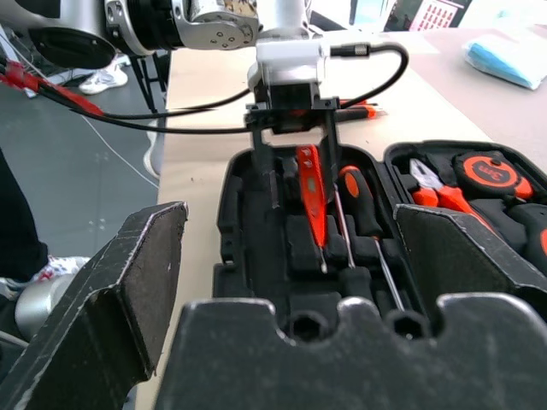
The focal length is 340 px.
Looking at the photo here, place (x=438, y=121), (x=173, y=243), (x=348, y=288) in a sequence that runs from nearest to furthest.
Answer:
1. (x=173, y=243)
2. (x=348, y=288)
3. (x=438, y=121)

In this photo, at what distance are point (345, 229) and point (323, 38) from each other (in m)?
0.14

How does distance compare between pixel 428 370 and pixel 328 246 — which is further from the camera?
pixel 328 246

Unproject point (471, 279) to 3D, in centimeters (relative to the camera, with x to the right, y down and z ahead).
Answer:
(4.0, 1.6, 6.7)

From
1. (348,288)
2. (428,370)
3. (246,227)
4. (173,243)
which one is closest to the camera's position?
(428,370)

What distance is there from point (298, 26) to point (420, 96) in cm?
29.5

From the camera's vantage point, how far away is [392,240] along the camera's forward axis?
25.8cm

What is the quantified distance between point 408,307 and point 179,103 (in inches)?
14.57

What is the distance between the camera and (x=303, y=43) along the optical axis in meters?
0.23

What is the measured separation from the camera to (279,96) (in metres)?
0.25

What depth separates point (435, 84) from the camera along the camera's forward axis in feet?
1.67

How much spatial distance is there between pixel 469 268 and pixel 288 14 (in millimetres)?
242

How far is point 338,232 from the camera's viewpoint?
267 millimetres

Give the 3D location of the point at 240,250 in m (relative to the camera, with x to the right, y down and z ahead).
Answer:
(-0.022, 0.036, 0.242)

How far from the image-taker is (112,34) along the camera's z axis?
29.0 centimetres

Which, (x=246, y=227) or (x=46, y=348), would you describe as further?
(x=246, y=227)

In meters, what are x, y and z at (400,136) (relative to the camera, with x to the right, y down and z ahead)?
(0.154, -0.077, 0.403)

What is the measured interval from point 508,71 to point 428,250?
570mm

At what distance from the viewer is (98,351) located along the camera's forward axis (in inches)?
2.25

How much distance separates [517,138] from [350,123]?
0.654ft

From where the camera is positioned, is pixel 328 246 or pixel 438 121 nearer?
pixel 328 246

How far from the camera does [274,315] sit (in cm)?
5.0

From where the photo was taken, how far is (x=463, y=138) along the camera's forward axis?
39.9 cm
